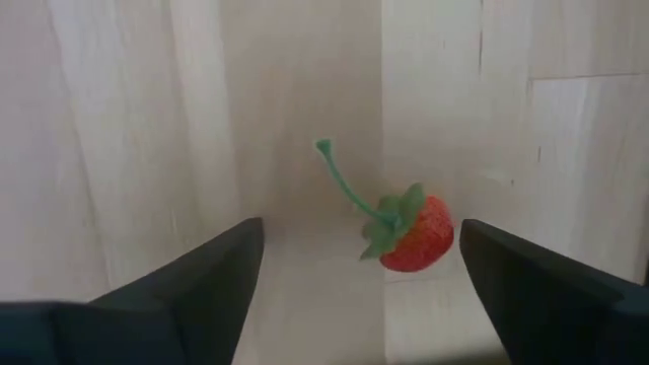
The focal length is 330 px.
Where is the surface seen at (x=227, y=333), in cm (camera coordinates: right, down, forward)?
(-2.3, 3.7, 7.9)

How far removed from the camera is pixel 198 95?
101 millimetres

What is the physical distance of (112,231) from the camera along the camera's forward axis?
4.22 inches

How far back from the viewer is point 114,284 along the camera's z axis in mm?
111

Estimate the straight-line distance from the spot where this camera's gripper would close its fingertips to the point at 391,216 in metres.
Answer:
0.01

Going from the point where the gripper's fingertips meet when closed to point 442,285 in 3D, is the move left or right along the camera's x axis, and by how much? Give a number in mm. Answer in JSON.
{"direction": "right", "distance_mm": 34}

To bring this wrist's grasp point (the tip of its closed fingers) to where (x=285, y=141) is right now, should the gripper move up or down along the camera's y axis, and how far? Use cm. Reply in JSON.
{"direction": "up", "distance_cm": 3.2}

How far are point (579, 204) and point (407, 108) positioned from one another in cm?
7.5

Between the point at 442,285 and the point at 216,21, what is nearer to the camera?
the point at 216,21

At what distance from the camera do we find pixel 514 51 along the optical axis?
106 millimetres

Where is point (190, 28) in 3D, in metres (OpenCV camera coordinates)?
(-0.040, -0.045, 0.097)

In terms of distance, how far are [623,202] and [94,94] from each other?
7.26 inches

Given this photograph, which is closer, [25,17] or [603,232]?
[25,17]

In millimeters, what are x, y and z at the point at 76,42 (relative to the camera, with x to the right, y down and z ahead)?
(-72, -41, 95)

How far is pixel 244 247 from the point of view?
0.09 m

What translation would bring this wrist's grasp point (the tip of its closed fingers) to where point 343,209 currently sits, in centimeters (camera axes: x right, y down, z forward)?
(-0.4, -0.9, 0.3)

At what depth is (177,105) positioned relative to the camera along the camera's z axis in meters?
0.10

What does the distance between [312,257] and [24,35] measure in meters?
0.11

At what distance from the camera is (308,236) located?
0.371 ft

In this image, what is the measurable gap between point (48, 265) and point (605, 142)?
19.6cm

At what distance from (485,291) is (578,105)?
0.253ft

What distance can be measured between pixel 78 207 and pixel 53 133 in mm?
24

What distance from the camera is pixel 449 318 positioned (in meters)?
0.12

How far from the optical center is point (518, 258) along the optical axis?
7.8 centimetres

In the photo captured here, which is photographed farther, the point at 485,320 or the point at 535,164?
the point at 535,164
